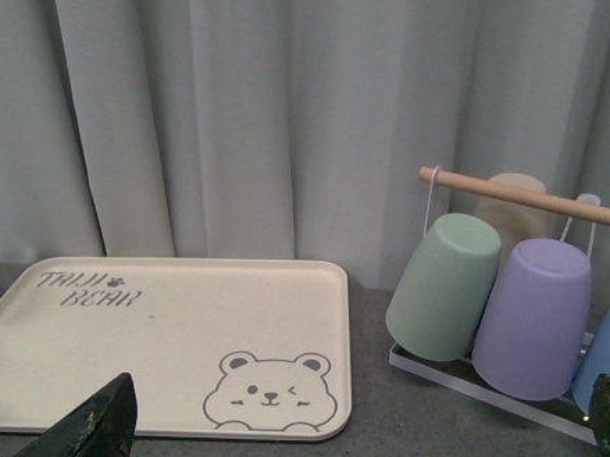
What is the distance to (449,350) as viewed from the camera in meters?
0.447

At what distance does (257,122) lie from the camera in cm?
56.9

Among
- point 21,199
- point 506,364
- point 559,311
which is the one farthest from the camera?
point 21,199

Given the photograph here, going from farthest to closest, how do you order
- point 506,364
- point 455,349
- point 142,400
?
1. point 142,400
2. point 455,349
3. point 506,364

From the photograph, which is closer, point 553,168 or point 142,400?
point 142,400

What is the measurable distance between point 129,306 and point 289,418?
245 mm

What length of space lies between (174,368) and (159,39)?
1.070ft

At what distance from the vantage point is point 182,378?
505mm

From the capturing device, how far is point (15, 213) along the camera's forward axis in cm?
67.0

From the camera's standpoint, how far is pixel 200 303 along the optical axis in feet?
2.004

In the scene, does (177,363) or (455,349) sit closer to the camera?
(455,349)

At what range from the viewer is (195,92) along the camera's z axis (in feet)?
1.825

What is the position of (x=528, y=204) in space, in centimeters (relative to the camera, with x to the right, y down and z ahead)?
(18.9, -2.0, 46.8)

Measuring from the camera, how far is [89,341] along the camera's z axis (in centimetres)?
55.5

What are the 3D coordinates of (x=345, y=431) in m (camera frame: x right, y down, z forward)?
(0.033, 0.168, 0.448)

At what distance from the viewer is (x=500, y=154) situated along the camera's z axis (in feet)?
1.913

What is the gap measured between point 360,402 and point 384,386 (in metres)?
0.030

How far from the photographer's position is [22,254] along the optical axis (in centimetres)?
70.2

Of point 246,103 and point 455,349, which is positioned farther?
point 246,103

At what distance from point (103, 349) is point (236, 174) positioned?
0.744 feet

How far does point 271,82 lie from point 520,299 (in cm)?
31.2

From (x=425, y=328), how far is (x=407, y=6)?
0.284 metres

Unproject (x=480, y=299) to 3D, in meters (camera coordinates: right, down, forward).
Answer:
(0.134, 0.055, 0.421)
